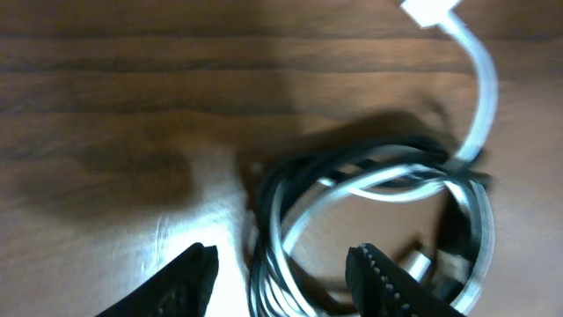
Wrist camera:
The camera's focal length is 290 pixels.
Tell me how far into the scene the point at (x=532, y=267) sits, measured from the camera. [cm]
20.4 centimetres
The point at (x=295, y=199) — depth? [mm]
120 millimetres
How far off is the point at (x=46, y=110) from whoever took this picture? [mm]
92 millimetres
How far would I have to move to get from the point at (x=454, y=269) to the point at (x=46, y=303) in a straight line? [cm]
18.8 centimetres
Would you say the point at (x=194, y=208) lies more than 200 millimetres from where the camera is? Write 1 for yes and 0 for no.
0
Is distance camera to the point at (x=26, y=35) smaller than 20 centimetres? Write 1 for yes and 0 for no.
1
